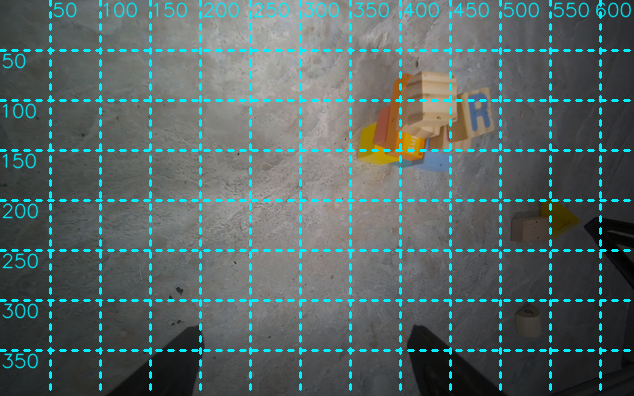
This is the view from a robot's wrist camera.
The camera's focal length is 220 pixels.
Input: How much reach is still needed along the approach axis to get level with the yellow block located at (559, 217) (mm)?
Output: 208 mm
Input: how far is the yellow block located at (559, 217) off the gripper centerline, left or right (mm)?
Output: 357 mm right
